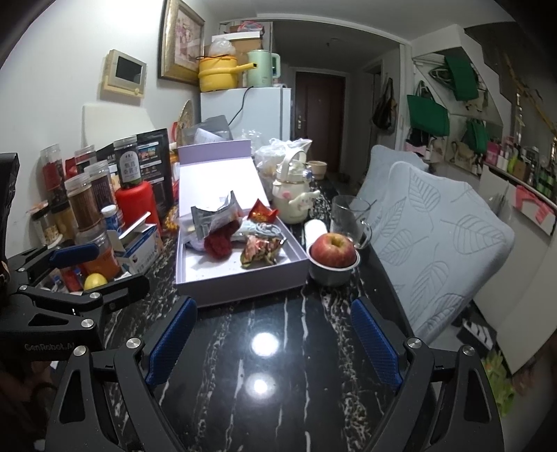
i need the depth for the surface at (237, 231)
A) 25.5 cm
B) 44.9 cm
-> B) 44.9 cm
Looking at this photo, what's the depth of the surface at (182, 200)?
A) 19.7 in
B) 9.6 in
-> A) 19.7 in
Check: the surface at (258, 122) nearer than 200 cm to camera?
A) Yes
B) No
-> A) Yes
